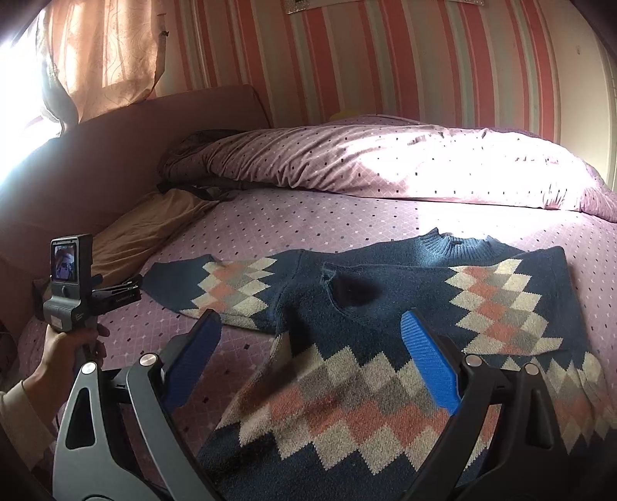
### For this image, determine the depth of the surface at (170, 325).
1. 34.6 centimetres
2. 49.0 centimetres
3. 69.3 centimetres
1

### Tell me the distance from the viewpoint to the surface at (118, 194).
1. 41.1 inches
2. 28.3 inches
2

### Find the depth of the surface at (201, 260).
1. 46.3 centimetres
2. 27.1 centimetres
1

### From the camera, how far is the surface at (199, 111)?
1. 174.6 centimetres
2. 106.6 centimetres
2

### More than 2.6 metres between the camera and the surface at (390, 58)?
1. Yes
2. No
2

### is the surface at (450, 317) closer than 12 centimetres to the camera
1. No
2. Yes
1

